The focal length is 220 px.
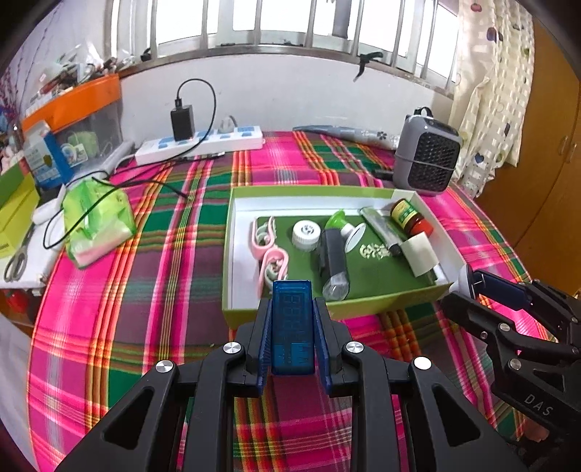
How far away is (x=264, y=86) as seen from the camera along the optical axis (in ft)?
1.580

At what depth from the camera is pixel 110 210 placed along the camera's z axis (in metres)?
0.198

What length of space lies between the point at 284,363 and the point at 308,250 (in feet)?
0.451

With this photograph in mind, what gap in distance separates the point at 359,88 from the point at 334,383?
71.3cm

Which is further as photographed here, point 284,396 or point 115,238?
point 115,238

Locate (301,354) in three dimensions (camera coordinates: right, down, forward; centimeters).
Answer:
(0.6, 5.2, 10.1)

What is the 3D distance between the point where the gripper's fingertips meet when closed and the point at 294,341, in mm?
29

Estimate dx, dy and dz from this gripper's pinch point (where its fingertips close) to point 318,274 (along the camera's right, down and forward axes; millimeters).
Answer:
(27, -9, 76)

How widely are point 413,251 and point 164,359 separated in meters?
0.249

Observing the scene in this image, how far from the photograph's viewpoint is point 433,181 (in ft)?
0.983

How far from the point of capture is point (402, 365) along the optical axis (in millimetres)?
69

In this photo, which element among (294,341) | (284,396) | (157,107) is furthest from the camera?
(157,107)

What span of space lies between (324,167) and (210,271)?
26.1 cm

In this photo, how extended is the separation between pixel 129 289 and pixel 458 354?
329 millimetres

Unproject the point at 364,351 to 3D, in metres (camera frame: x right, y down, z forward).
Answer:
(0.028, 0.039, 0.074)

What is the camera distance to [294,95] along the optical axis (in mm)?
516

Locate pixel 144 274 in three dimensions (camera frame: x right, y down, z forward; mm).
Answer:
(-147, 28, 191)

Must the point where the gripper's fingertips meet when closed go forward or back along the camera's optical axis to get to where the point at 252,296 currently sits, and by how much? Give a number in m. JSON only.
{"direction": "forward", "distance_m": 0.055}

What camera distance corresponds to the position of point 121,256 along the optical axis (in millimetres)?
202

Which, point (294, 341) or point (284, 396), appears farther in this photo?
point (284, 396)

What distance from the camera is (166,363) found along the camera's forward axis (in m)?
0.065

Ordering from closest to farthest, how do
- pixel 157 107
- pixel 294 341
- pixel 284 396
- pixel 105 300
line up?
pixel 294 341
pixel 284 396
pixel 105 300
pixel 157 107

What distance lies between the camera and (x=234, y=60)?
1.347 feet

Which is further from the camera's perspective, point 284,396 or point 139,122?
point 139,122

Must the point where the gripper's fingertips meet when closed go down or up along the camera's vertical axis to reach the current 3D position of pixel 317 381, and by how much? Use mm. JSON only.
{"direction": "down", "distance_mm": 64}

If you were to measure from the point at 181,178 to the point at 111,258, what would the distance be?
17.0cm

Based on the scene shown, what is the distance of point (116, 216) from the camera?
0.193m
